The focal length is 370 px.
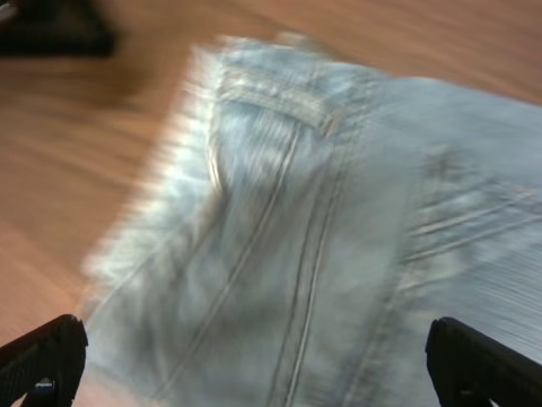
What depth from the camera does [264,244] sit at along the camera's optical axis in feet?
0.722

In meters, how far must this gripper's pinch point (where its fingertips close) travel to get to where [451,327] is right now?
0.047

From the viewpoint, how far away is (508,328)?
20.4 centimetres

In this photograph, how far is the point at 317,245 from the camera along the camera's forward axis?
0.217 m

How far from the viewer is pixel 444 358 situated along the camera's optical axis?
0.292 ft

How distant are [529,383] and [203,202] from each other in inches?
7.32

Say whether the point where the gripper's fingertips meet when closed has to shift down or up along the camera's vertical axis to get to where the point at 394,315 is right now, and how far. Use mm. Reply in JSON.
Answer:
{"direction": "down", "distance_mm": 29}

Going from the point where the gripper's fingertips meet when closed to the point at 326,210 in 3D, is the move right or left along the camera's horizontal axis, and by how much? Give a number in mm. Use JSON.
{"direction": "right", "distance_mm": 37}

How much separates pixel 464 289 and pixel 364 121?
0.111 meters

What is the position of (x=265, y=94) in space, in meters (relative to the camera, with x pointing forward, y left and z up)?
(0.229, 0.003, 0.068)

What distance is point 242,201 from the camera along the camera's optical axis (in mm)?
224

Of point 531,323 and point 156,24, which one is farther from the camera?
point 156,24

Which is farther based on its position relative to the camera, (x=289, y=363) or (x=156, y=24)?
(x=156, y=24)

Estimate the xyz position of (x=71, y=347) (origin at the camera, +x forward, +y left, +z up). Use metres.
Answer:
(0.087, 0.049, -0.035)

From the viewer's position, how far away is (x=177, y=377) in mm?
217

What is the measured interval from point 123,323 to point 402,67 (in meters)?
0.232

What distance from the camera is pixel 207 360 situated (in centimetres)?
21.6

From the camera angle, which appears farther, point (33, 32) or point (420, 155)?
point (33, 32)

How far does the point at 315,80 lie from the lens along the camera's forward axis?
227 mm

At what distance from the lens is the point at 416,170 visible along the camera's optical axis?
217 millimetres

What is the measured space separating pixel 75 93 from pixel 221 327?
7.18 inches

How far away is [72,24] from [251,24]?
0.125 m

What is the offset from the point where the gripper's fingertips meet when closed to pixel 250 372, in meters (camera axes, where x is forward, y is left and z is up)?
(0.118, 0.008, -0.064)

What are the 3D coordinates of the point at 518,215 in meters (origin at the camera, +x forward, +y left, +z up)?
(0.209, -0.138, -0.007)

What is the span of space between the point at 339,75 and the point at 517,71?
0.102 meters
